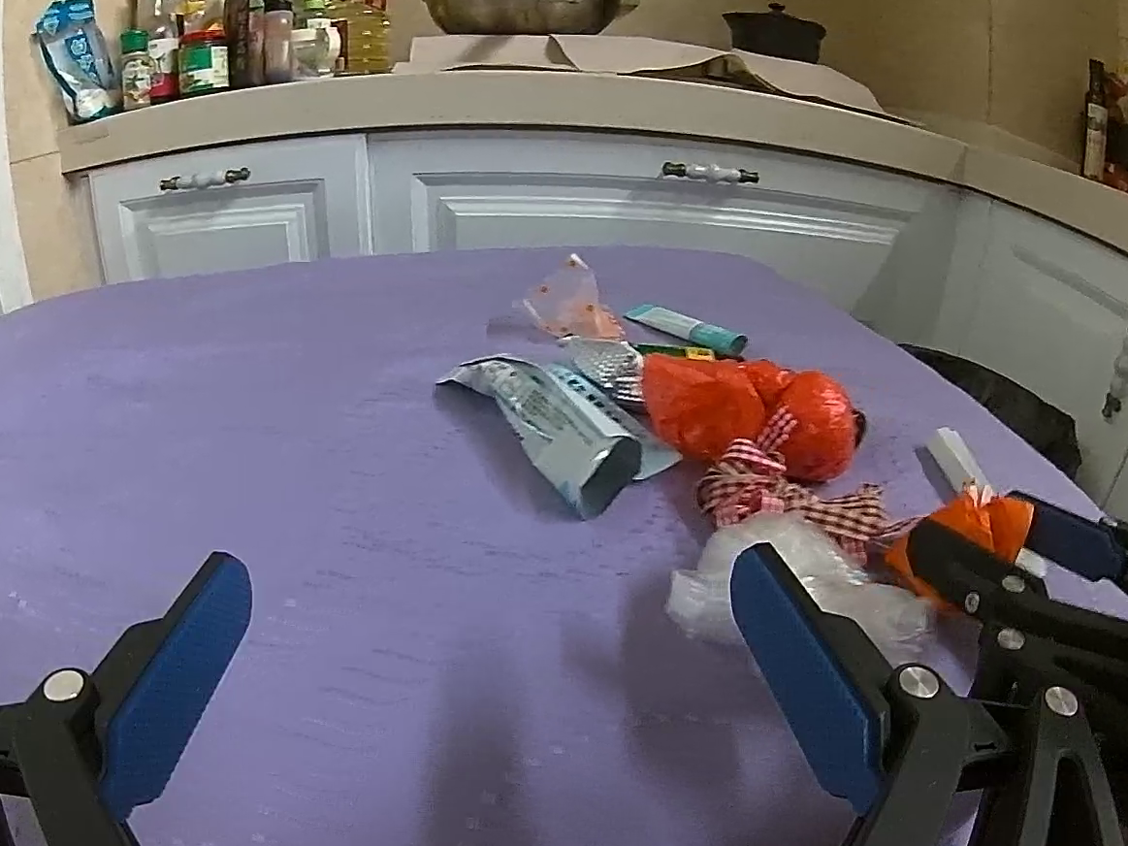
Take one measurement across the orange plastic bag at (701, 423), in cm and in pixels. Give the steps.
Real size ≈ 3.8 cm
Edges: (698, 458), (707, 362)
Size in the image = √((707 - 698)² + (458 - 362)²) = 96 px
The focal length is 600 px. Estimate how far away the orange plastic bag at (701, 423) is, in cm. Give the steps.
Distance from the camera = focal length × real size / size in the image = 600 × 3.8 / 96 = 23.8 cm
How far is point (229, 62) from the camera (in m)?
0.630
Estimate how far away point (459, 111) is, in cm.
58.5
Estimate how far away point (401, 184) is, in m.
0.639
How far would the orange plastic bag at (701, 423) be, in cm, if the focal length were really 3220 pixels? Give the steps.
Distance from the camera = focal length × real size / size in the image = 3220 × 3.8 / 96 = 127.5 cm
